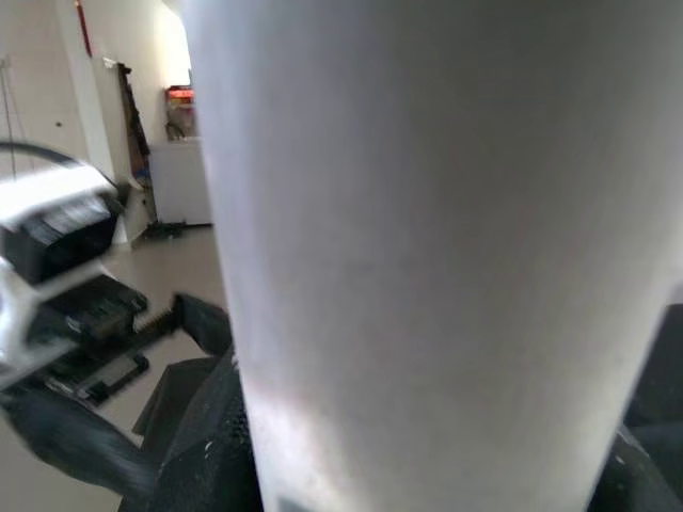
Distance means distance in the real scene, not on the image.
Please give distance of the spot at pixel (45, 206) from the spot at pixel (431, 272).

About 18.0 centimetres.

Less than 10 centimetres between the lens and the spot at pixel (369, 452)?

Yes.

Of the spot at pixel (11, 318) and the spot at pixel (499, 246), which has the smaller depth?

The spot at pixel (499, 246).

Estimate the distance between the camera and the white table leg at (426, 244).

About 4.9 centimetres.

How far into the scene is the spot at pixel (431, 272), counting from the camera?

About 5.0 centimetres.

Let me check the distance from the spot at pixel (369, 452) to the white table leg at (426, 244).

About 3.2 centimetres.

